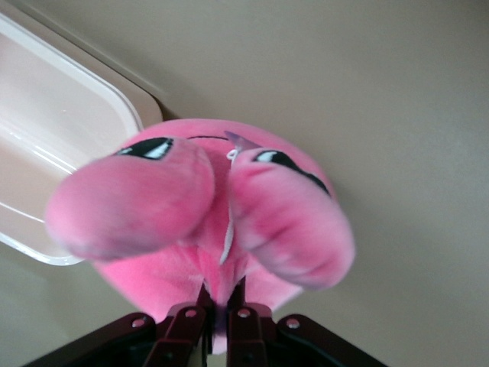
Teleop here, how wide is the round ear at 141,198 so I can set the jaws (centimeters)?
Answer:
3.6
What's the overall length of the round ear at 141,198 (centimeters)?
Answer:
6.0
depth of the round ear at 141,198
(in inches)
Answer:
3.7
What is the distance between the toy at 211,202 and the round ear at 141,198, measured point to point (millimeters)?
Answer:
32
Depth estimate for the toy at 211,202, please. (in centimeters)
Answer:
12.0
